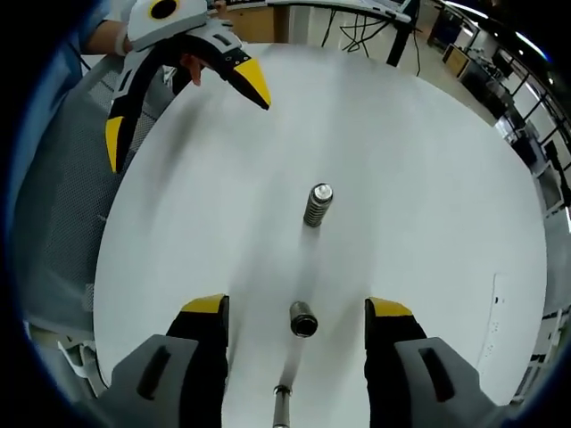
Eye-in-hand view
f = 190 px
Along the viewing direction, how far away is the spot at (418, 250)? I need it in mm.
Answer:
The camera is 162 mm from the spot at (418, 250).
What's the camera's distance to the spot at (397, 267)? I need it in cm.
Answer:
Somewhere near 15.7 cm.
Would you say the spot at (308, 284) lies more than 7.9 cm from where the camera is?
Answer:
Yes
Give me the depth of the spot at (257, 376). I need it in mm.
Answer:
That's 122 mm.
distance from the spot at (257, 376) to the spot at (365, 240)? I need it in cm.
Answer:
My estimate is 16.1 cm.
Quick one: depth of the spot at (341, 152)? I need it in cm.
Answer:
I'd estimate 19.4 cm.
